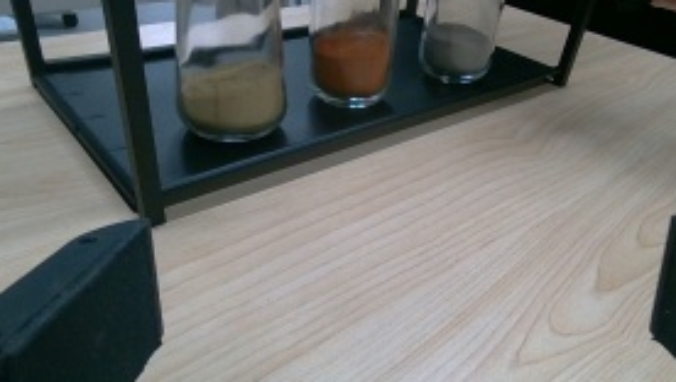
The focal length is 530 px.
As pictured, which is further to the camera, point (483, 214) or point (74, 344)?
point (483, 214)

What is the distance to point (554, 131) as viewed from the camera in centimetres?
45.2

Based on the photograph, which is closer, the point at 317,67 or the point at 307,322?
the point at 307,322

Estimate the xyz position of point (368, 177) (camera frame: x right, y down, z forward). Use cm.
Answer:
(2.1, -0.9, 36.1)

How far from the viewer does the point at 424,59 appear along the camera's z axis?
19.21 inches

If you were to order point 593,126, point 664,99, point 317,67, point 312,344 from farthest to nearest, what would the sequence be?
point 664,99, point 593,126, point 317,67, point 312,344

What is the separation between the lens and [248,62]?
324 mm

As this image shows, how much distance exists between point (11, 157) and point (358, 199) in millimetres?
222

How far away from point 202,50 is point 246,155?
0.069 m

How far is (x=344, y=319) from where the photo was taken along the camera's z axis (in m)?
0.250

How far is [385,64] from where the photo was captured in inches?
16.18

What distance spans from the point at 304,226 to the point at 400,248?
0.185 ft

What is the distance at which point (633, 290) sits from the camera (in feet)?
0.944

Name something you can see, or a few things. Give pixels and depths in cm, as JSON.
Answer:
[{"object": "grey spice jar", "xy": [461, 28], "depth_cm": 44.6}]

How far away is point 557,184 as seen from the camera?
378 mm

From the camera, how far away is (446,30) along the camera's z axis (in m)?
0.454

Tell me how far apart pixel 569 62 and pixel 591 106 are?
53 mm

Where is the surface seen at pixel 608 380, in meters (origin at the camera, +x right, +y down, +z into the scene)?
(0.121, 0.085, 0.233)
